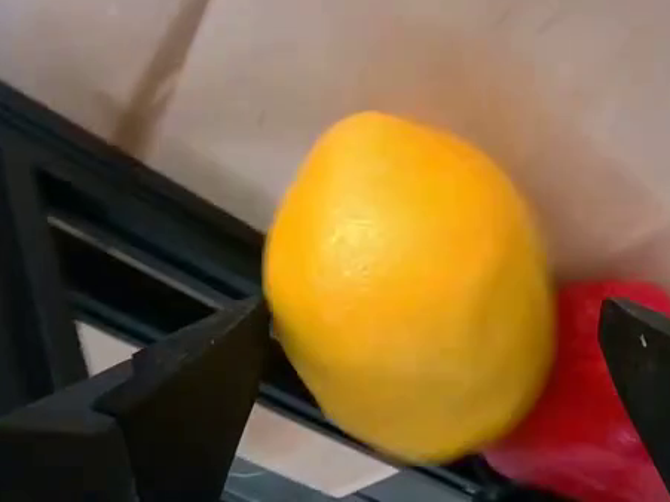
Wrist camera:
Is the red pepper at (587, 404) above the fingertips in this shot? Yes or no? No.
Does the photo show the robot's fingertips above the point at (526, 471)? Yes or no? Yes.
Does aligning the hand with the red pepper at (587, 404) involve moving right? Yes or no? yes
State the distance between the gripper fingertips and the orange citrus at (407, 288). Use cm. I estimate 1.6 cm.
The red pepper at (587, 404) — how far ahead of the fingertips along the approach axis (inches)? About 0.3 in along the axis.
